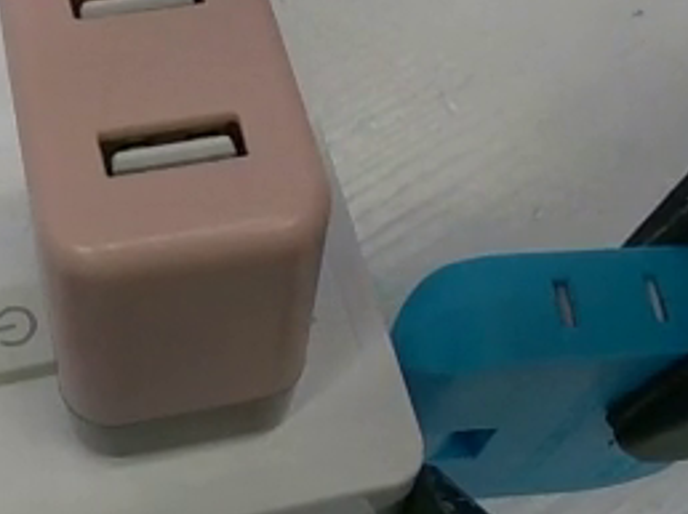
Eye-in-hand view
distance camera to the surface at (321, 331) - 12.8 cm
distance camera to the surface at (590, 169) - 23.7 cm
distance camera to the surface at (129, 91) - 9.1 cm
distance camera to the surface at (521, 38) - 24.2 cm
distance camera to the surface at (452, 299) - 13.8 cm
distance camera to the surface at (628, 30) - 24.9 cm
